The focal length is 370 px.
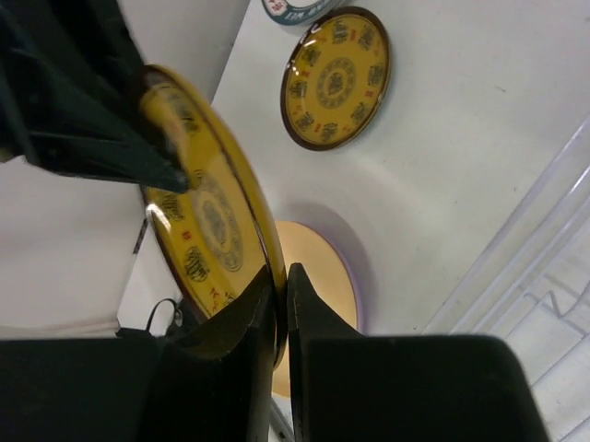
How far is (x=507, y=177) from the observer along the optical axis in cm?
28.3

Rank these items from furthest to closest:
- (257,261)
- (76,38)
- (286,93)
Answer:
(286,93) > (76,38) > (257,261)

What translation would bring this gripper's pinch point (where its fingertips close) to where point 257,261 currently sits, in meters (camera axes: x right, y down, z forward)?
(-0.012, -0.003, 0.013)

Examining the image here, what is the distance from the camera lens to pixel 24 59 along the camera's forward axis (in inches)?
6.24

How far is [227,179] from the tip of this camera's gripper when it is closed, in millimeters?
48

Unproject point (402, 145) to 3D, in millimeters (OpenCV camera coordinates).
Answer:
(101, -75, 348)

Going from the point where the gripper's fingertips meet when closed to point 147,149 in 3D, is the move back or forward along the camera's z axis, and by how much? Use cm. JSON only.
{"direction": "forward", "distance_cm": 3.0}

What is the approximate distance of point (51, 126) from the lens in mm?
181

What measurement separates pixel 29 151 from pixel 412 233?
0.955 feet

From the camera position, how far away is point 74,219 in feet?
2.150

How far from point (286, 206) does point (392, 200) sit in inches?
5.83

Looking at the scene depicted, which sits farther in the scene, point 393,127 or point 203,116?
point 393,127

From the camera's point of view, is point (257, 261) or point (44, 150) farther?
point (44, 150)

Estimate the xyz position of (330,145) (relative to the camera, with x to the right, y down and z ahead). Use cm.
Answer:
(3.6, -8.4, 38.7)

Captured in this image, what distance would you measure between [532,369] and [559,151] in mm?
161

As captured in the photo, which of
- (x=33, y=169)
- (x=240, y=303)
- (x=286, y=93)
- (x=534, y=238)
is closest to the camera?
(x=240, y=303)

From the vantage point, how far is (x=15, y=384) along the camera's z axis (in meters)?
0.031

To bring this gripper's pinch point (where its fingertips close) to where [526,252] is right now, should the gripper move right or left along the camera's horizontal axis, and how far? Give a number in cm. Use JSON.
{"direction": "right", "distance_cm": 17.8}

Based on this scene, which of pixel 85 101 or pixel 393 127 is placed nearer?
pixel 85 101

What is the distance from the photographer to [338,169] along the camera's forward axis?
400mm

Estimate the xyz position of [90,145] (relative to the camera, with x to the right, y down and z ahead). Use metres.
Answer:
(-0.107, -0.041, 0.188)

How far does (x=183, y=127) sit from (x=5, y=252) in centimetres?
63.3

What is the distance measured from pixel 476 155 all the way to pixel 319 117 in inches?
6.98

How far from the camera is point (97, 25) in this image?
0.579 feet

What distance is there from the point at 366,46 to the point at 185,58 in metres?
0.363

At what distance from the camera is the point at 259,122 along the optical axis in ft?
1.640

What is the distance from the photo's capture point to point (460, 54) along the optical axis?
31.1 cm
